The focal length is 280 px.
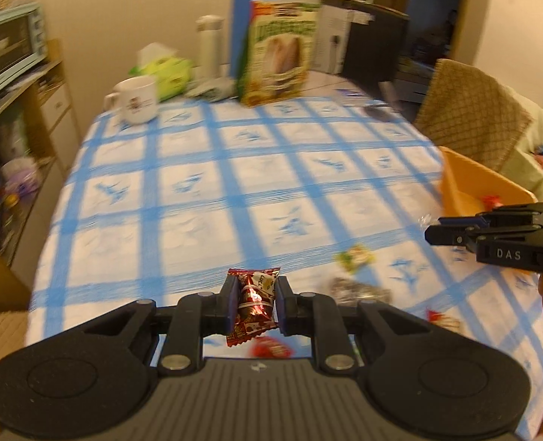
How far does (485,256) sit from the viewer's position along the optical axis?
15.8 cm

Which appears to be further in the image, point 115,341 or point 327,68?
point 327,68

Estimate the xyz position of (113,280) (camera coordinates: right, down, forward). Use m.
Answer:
(-0.171, 0.066, 0.267)

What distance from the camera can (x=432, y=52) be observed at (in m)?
3.18

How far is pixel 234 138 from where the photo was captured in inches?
19.04

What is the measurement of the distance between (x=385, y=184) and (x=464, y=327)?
26.4 centimetres

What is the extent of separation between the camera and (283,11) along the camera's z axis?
0.45 meters

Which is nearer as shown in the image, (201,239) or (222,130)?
(201,239)

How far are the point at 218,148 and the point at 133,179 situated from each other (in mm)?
152

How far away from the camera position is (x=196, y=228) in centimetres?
33.2

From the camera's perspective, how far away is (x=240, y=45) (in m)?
0.56

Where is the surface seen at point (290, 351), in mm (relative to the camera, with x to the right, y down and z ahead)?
(18, 120, 239)

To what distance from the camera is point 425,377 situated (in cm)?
5.0

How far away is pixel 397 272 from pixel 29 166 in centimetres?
110.5

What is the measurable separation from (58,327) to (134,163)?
0.928ft

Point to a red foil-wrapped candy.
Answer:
(253,303)

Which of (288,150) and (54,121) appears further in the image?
(54,121)

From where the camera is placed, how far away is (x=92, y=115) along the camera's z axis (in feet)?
3.66
